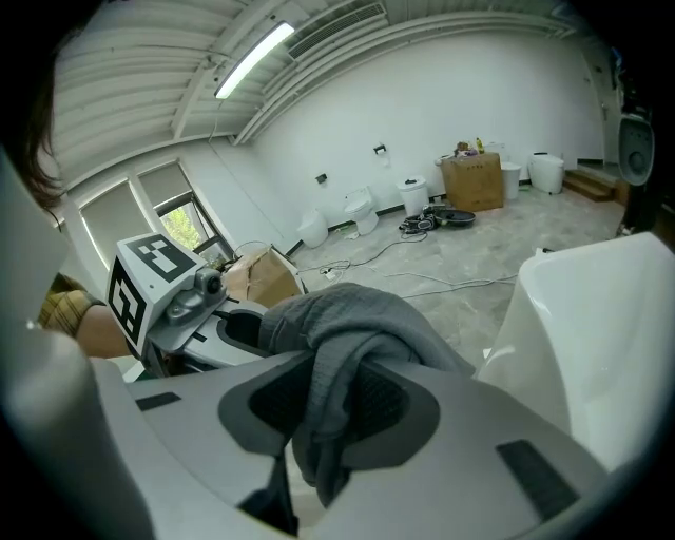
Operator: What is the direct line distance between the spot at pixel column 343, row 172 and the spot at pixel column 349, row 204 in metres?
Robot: The distance is about 0.68 m.
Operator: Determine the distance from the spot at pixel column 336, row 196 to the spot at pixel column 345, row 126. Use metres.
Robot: Just about 1.20 m.
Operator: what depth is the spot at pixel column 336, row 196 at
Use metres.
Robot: Roughly 2.75 m.
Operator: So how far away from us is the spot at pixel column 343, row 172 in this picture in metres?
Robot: The depth is 2.43 m.
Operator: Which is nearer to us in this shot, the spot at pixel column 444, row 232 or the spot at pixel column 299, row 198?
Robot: Should be the spot at pixel column 444, row 232.
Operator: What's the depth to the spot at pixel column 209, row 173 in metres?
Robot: Somewhere near 1.91 m.
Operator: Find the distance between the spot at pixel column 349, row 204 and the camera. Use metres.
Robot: Its depth is about 2.29 m.
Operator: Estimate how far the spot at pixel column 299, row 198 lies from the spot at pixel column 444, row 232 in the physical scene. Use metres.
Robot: That's roughly 2.69 m.
